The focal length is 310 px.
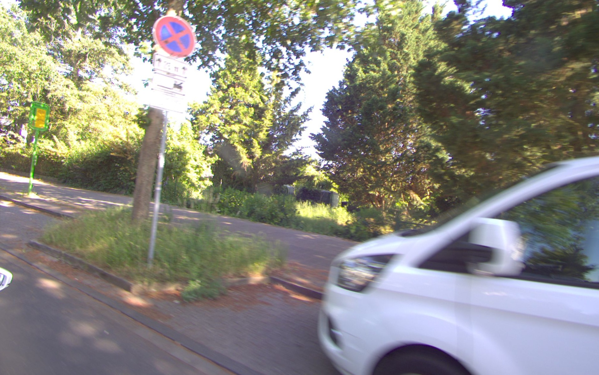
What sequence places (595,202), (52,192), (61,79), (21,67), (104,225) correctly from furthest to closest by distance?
(61,79) → (21,67) → (52,192) → (104,225) → (595,202)

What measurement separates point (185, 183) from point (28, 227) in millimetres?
10116

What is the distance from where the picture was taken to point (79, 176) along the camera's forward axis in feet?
55.4

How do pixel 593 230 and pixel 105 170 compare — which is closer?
pixel 593 230

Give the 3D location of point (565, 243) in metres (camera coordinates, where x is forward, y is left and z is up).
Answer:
(1.59, -1.36, -0.24)

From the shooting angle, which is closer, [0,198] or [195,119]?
[0,198]

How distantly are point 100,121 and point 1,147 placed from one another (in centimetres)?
1515

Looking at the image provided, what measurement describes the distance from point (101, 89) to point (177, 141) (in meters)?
6.81

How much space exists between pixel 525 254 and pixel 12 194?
597 inches

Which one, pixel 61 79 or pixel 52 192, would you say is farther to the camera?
pixel 61 79

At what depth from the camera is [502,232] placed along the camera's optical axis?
1667 mm

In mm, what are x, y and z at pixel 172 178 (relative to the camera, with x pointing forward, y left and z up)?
(16483, 6878, 893)

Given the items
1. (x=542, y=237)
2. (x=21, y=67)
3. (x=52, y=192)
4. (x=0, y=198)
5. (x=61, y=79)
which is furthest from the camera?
(x=61, y=79)

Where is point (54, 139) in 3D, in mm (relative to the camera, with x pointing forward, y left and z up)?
(22191, 17770, 3900)

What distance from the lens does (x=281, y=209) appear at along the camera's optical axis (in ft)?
39.5

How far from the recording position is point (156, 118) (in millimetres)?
5895

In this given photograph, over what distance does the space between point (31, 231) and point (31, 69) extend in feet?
44.4

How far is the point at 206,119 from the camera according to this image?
67.8 feet

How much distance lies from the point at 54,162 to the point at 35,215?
1314cm

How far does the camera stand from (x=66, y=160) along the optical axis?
59.0 feet

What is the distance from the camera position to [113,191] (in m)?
15.9

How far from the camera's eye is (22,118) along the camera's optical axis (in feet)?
83.4

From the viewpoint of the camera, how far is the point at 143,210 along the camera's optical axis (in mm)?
5898
